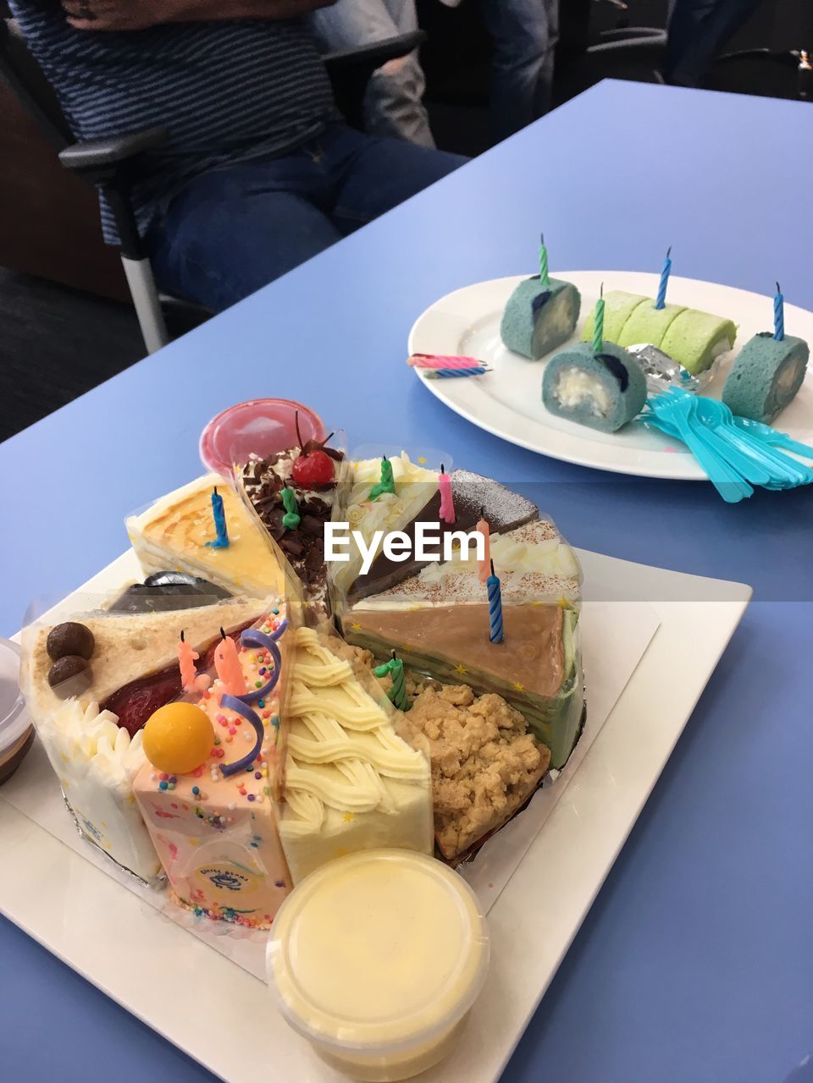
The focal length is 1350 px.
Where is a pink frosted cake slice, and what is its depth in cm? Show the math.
Pixel: (221, 804)
Edges: (212, 917), (277, 606)
Span in the image = sqrt((277 - 212)^2 + (917 - 606)^2) = 318 px
Physical span ≈ 12.7 cm
Depth = focal length * physical span / span in the image = 1350 * 12.7 / 318 = 53.9 cm
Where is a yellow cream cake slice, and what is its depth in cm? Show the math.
Pixel: (345, 766)
Edges: (312, 629), (366, 849)
Span in the image = sqrt((366 - 312)^2 + (849 - 629)^2) = 227 px
Physical span ≈ 9.1 cm
Depth = focal length * physical span / span in the image = 1350 * 9.1 / 227 = 54.1 cm
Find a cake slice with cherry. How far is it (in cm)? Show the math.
Pixel: (296, 505)
Edges: (296, 418), (318, 613)
Span in the image = sqrt((318 - 296)^2 + (613 - 418)^2) = 196 px
Physical span ≈ 9.8 cm
Depth = focal length * physical span / span in the image = 1350 * 9.8 / 196 = 67.5 cm
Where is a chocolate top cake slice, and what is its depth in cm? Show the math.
Pixel: (467, 518)
Edges: (347, 596), (510, 490)
Span in the image = sqrt((510 - 347)^2 + (596 - 490)^2) = 194 px
Physical span ≈ 9.6 cm
Depth = focal length * physical span / span in the image = 1350 * 9.6 / 194 = 66.8 cm
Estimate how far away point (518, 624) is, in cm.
60.6
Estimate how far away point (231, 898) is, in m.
0.55
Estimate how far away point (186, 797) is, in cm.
52.7
